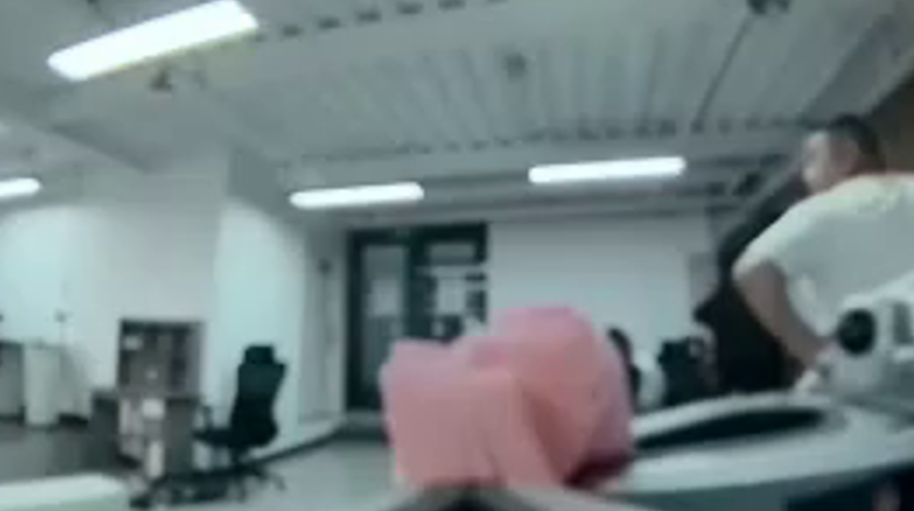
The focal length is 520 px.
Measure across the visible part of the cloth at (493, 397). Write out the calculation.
Actual size ≈ 6.8 cm
Edges: (383, 397), (628, 397)
Size in the image = 628 − 383 = 245 px
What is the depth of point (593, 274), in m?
5.316
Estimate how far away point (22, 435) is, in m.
3.139
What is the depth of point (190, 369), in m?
3.727
